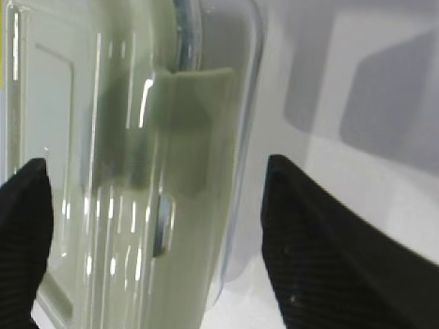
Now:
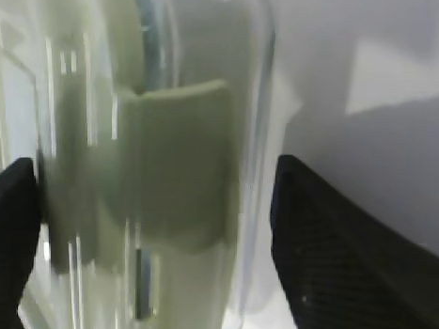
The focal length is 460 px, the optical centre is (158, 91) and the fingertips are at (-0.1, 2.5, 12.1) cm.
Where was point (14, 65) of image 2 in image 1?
[51, 56]
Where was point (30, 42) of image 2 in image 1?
[74, 36]
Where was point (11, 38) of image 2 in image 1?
[50, 33]
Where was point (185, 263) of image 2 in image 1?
[192, 208]
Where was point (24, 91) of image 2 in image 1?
[60, 78]
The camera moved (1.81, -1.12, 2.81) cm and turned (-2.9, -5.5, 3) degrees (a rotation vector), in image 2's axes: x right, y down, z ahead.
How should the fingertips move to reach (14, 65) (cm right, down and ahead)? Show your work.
In image 1: (51, 56)
Lens distortion: small
Without the rotation = (51, 56) rotated by (2.9, 5.5, -3) degrees = (94, 38)
Shift in x = 94 − 14 = 80 px
Pixels from centre = 94 − 158 = -64 px
Depth = (focal length × move right − pixels from centre × move ahead) / shift = (460 × 1.81 − (-64) × 2.81) / 80 = (832.6 − (-179.84)) / 80 = 1012.44 / 80 = 12.7 cm
Right of the camera = (x − centre x) × depth / focal length = (14 − 158) × 12.7 / 460 = -4.0 cm
Down from the camera = (y − centre y) × depth / focal length = (65 − 91) × 12.7 / 460 = -0.7 cm
From the fingertips = (right, down, depth) − fingertips = (-4.0, -0.7, 12.7) − (-0.1, 2.5, 12.1) = (-3.9, -3.2, 0.6) cm
Between the fingers? no
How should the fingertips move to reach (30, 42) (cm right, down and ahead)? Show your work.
In image 1: (74, 36)
Lens distortion: small
Without the rotation = (74, 36) rotated by (2.9, 5.5, -3) degrees = (115, 16)
Shift in x = 115 − 30 = 85 px
Pixels from centre = 115 − 158 = -43 px
Depth = (focal length × move right − pixels from centre × move ahead) / shift = (460 × 1.81 − (-43) × 2.81) / 85 = (832.6 − (-120.83)) / 85 = 953.43 / 85 = 11.2 cm
Right of the camera = (x − centre x) × depth / focal length = (30 − 158) × 11.2 / 460 = -3.1 cm
Down from the camera = (y − centre y) × depth / focal length = (42 − 91) × 11.2 / 460 = -1.2 cm
From the fingertips = (right, down, depth) − fingertips = (-3.1, -1.2, 11.2) − (-0.1, 2.5, 12.1) = (-3.0, -3.7, -0.9) cm
Between the fingers? no
